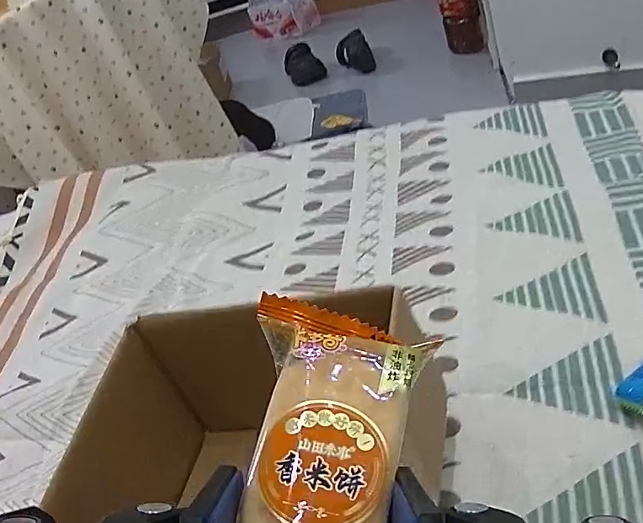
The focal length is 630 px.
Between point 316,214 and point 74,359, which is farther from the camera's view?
point 316,214

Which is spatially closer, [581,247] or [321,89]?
[581,247]

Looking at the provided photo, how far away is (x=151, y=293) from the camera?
52.7 centimetres

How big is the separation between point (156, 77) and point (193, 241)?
42.7cm

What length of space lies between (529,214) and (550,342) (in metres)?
0.137

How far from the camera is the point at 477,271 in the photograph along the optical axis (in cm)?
42.3

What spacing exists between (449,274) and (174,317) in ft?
0.651

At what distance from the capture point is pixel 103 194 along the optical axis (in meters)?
0.708

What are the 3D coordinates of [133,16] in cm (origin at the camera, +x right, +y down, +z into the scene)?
(-26.8, -35.9, 83.4)

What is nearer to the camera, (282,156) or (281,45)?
(282,156)

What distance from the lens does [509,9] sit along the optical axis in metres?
1.450

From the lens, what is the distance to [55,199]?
70.3cm

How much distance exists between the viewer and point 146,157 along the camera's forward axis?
2.906 ft

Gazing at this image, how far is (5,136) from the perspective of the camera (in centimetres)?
76.5

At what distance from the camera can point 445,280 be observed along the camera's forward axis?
0.425 meters

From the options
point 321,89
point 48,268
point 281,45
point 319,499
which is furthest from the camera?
point 281,45

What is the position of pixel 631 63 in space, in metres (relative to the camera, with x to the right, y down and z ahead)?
(0.789, -0.525, 1.421)

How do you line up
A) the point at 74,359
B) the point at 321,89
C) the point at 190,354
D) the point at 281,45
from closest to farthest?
the point at 190,354 → the point at 74,359 → the point at 321,89 → the point at 281,45

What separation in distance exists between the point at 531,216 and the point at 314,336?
35.6 centimetres

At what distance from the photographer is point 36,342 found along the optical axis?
53.9 cm

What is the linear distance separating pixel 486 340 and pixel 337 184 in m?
0.257

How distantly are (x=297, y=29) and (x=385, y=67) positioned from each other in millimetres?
647

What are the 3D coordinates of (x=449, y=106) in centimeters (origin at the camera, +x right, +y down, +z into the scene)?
(34.0, -41.7, 162.2)
